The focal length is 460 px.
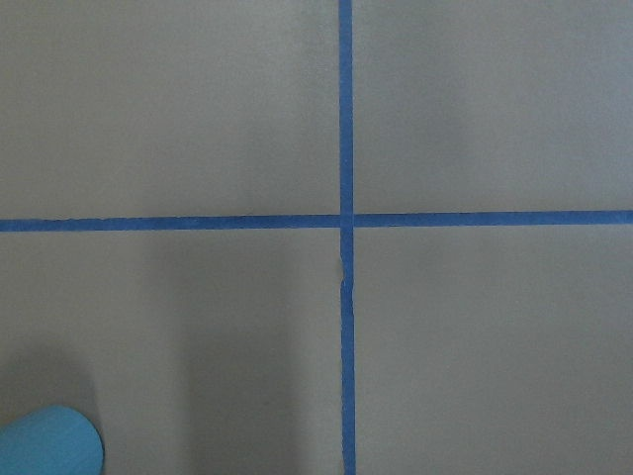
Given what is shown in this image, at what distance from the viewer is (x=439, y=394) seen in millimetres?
340

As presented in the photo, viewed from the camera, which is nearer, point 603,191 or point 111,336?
point 603,191

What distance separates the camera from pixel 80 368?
1.176 ft

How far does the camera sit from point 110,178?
35.7 cm

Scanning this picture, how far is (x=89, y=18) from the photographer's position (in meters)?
0.358

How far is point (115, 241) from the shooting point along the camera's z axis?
0.356 metres

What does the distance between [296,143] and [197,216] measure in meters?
0.094

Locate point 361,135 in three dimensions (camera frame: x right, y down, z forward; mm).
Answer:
(33, -76, 344)

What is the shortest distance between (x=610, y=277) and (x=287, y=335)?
0.793 ft

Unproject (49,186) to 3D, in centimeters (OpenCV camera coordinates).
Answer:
(-21.1, -3.9, 36.0)

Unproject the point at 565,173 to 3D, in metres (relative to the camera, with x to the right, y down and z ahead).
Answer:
(0.182, -0.046, 0.335)

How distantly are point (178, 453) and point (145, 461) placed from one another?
0.027 meters

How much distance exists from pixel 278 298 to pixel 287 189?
8.3cm

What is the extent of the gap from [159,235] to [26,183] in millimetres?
116

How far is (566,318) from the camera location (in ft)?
1.100

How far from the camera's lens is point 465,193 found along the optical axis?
34.0 cm

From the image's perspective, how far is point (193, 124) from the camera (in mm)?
353

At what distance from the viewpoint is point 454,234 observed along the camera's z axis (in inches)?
13.39

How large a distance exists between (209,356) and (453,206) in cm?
21.7
